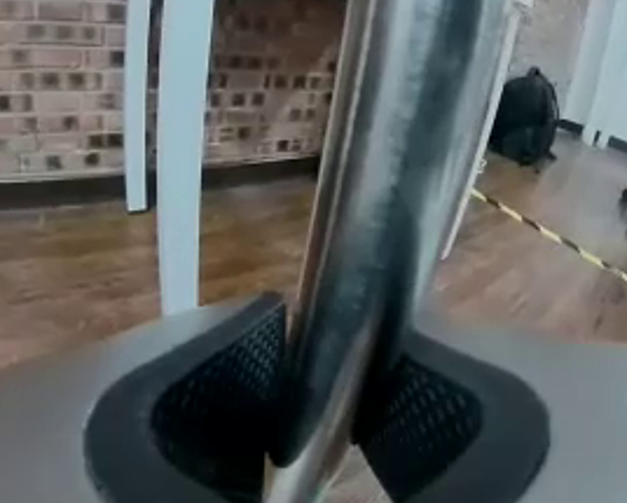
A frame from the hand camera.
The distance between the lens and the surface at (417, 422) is 86 millimeters.
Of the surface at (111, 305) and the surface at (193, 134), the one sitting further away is the surface at (111, 305).
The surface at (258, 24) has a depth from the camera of 880 millimeters.
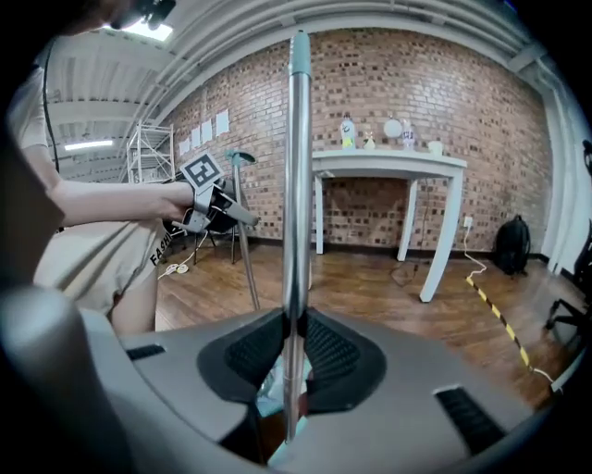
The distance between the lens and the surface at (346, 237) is 1233 millimeters.
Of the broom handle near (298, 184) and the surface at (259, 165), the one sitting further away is the surface at (259, 165).
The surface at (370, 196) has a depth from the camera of 1053 millimeters.
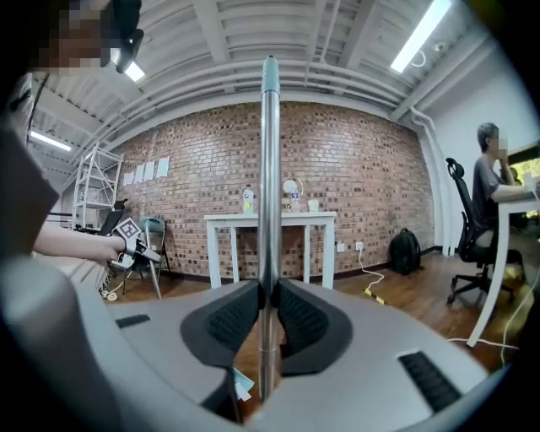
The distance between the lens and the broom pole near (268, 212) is 98 millimeters.
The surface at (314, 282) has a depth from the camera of 1278 millimeters.
